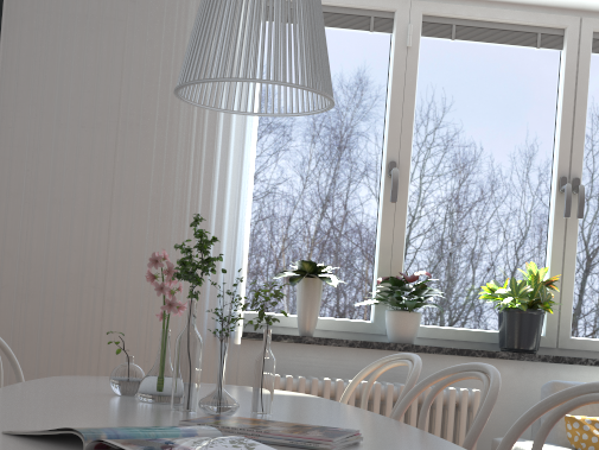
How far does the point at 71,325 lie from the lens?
4056 millimetres

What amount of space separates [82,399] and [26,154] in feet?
6.71

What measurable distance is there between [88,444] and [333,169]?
3280mm

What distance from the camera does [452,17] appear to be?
15.5ft

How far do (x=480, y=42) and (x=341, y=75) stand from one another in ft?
2.07

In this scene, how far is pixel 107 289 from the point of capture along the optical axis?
4.11 m

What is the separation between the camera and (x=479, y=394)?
413 centimetres

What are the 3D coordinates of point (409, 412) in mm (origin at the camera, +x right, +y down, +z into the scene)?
(431, 734, 4120)

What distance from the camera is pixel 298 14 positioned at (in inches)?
73.0

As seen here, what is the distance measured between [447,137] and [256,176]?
0.86m

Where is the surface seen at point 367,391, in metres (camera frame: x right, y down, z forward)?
(0.20, 0.48, 3.04)

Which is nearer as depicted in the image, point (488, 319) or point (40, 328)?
point (40, 328)

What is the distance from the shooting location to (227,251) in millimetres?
4165

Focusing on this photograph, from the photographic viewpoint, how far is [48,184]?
4117mm

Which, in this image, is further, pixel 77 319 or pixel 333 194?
pixel 333 194

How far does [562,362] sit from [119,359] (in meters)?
1.81

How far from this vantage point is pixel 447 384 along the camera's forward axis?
7.90 ft

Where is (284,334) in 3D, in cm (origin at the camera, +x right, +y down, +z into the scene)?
(-6, 46, 442)

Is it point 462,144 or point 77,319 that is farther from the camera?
point 462,144

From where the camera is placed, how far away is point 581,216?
4.62m

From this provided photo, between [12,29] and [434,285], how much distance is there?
206 cm
